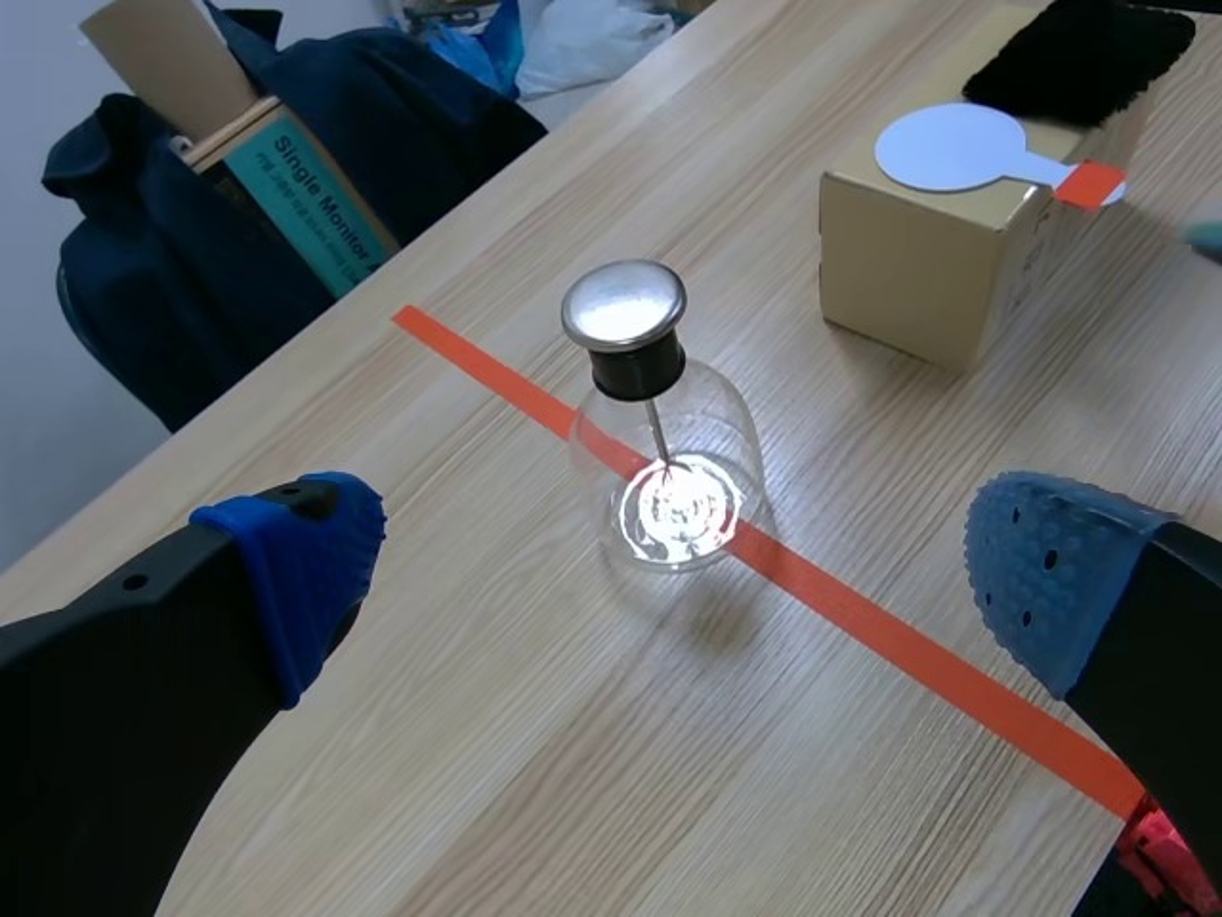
- If the flask were nudged slightly to the right in the image, would the gap between it and the thin strip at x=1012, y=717 in the photo shrink?
- Yes.
- Reading the picture downward from its upper edge, which comes last, the flask or the thin strip?
- The thin strip.
- If a tool must reach the thin strip from the side not facing the flask, is that right or left, from the camera's view?
- Right.
